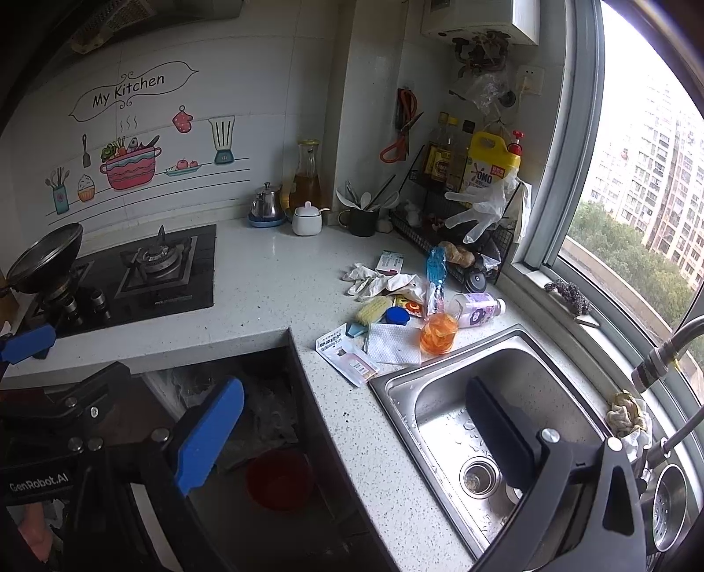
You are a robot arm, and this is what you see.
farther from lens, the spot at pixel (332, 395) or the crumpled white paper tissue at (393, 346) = the crumpled white paper tissue at (393, 346)
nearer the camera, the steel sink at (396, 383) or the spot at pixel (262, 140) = the steel sink at (396, 383)
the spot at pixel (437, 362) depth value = 42 centimeters
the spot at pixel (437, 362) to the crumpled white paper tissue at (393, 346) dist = 8 centimeters
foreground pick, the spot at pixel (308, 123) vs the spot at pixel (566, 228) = the spot at pixel (566, 228)
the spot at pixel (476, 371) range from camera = 46 centimeters
